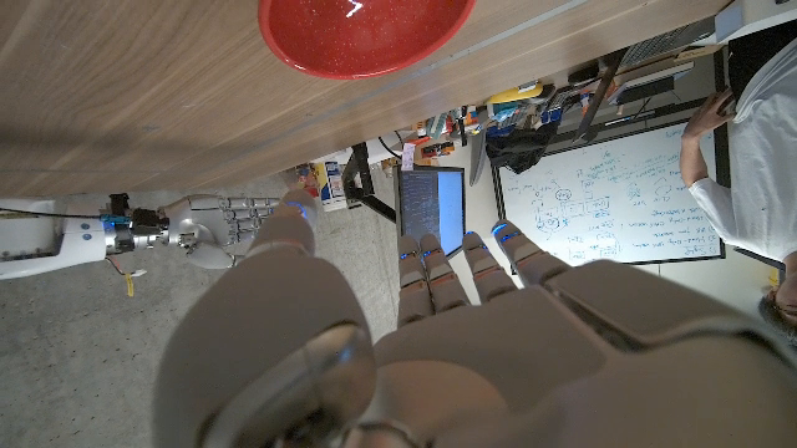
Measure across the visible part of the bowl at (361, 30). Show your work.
Actual span ≈ 15.6 cm
Edges: (264, 39), (447, 39)
Apparent span = 447 − 264 = 183 px
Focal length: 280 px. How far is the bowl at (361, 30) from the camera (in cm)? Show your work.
Distance from the camera = focal length × actual span ÷ apparent span = 280 × 15.6 ÷ 183 = 23.9 cm
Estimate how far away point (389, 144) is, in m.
1.017
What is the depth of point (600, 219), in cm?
184.8
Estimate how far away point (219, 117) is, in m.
0.441
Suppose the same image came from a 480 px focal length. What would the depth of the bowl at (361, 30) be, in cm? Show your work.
Distance from the camera = focal length × actual span ÷ apparent span = 480 × 15.6 ÷ 183 = 40.9 cm
